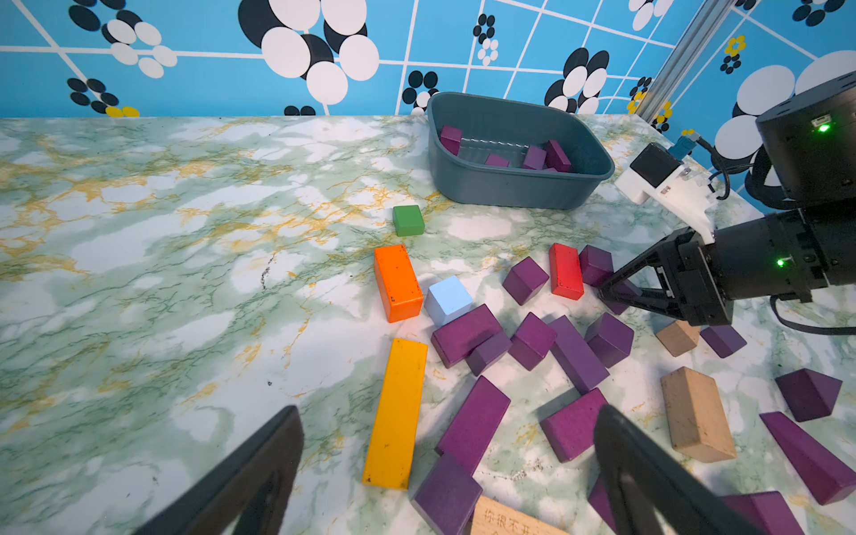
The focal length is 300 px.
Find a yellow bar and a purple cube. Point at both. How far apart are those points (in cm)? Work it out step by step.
Yellow bar: pixel (393, 435), depth ~ 20.2 cm
Purple cube: pixel (465, 441), depth ~ 21.1 cm
Difference across the image ~ 5.0 cm
Depth difference = 21.1 - 20.2 = 0.9 cm
Straight-line distance = sqrt(difference across the image**2 + depth difference**2) = sqrt(5.0**2 + 0.9**2) = 5.1 cm
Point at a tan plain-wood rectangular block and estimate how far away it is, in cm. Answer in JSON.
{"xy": [700, 430], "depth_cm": 23.4}
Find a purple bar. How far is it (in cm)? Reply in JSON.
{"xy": [462, 335], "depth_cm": 25.9}
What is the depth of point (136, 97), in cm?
35.3
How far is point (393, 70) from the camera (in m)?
0.45
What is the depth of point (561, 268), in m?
0.33
